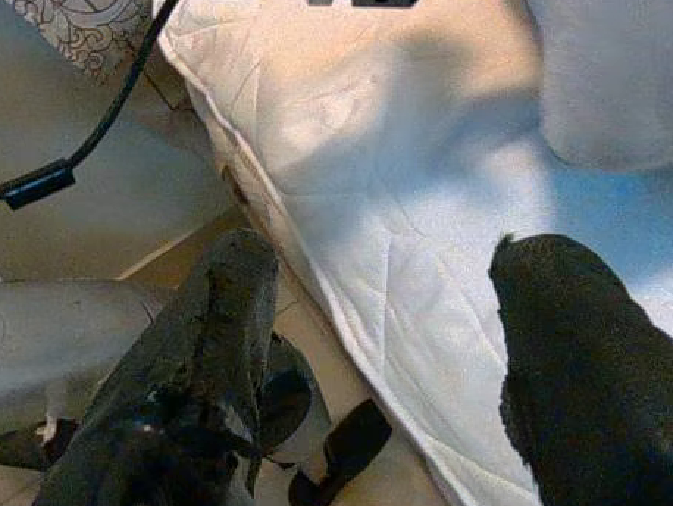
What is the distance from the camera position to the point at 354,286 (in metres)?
0.351

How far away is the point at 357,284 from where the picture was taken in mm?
350

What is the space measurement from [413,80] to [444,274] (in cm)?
12.5

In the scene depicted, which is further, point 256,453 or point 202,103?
point 202,103

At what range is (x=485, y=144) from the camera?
319 millimetres

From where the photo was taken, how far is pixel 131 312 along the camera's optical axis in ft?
1.293

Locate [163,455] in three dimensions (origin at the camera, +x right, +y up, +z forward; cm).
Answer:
(-1.7, -2.0, 6.3)

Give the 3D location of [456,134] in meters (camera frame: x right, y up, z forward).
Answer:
(0.066, 0.065, 0.329)

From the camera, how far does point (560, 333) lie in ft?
0.255

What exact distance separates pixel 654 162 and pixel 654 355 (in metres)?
0.186

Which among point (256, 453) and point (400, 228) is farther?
point (400, 228)

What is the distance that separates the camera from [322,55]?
1.315ft

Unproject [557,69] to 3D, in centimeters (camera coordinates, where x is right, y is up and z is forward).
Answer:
(8.1, 6.7, 21.8)

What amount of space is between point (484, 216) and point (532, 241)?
0.214m

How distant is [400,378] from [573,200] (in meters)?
0.128

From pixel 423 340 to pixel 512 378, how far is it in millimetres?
218

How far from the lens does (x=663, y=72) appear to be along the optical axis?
20.6 centimetres

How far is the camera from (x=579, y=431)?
0.237 ft

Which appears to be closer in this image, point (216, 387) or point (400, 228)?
point (216, 387)

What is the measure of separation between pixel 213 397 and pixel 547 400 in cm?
4.4

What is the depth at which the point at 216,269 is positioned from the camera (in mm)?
86

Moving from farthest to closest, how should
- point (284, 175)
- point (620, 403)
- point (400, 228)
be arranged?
point (284, 175) > point (400, 228) > point (620, 403)

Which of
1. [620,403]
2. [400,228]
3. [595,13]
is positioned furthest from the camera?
[400,228]
